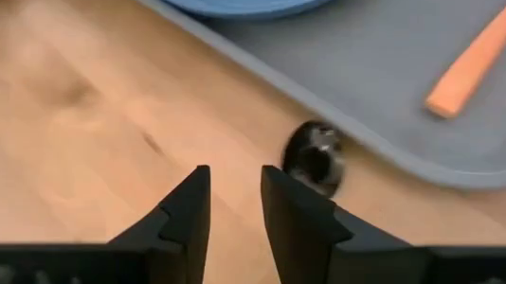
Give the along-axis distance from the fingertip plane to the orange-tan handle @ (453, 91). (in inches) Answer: 3.7
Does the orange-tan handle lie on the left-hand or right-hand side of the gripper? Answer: right
